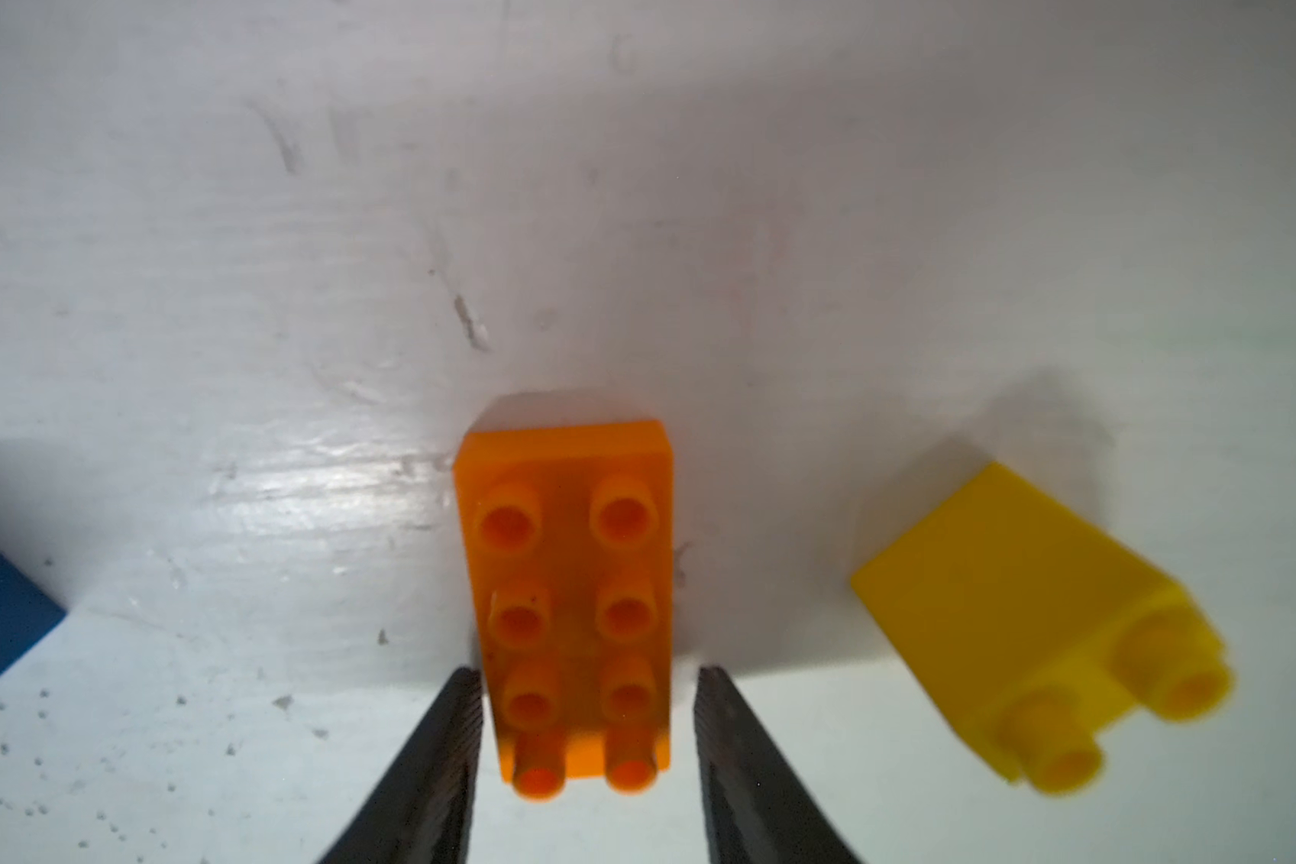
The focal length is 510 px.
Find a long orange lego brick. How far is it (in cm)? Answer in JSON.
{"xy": [567, 583], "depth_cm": 7.8}
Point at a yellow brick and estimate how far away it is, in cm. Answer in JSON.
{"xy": [1022, 622], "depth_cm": 7.1}
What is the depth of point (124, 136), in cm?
6.4
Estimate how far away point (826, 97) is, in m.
0.07
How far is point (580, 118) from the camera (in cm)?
6.7
